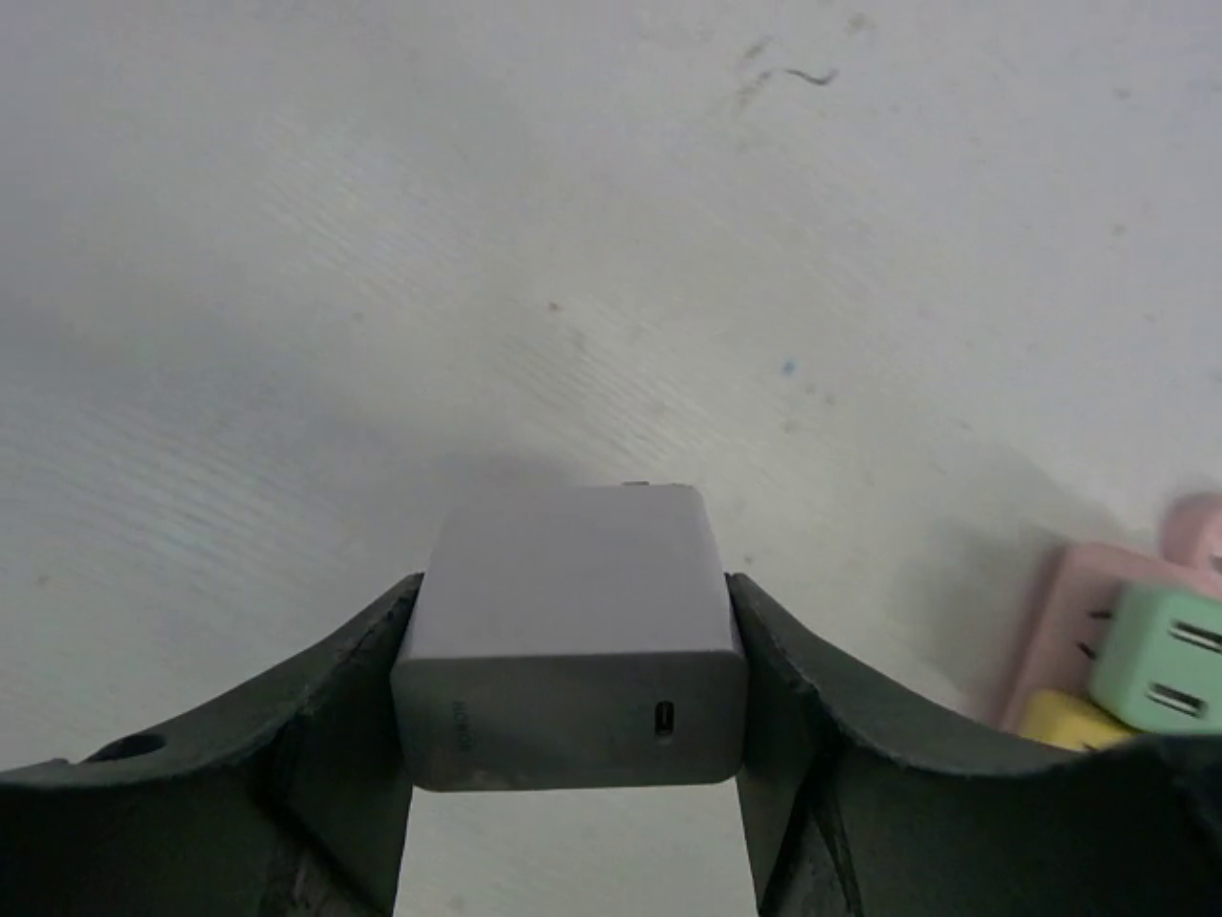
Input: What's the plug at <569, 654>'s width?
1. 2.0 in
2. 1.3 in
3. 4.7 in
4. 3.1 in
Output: 1
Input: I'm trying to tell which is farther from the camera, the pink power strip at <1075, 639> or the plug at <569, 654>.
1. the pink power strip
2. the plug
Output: 1
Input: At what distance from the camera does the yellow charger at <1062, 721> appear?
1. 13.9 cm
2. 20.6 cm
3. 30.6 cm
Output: 2
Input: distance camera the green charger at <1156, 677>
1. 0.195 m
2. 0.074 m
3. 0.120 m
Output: 1
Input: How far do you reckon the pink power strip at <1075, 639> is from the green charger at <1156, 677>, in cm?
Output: 3.1 cm
